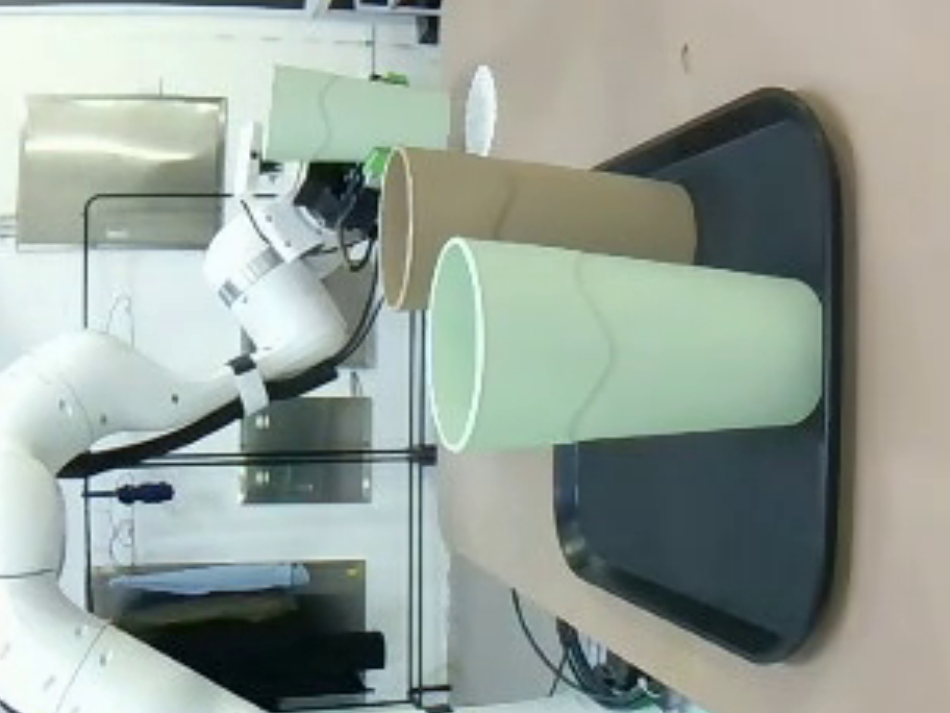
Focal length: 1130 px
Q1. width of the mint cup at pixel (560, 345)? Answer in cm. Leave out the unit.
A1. 7.2

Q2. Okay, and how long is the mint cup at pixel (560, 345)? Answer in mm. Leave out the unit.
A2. 171

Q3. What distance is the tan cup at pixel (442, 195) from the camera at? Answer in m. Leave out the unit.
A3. 0.538

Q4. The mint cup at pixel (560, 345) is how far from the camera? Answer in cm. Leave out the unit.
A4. 42.4

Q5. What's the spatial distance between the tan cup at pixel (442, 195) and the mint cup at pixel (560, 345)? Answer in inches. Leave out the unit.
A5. 6.1

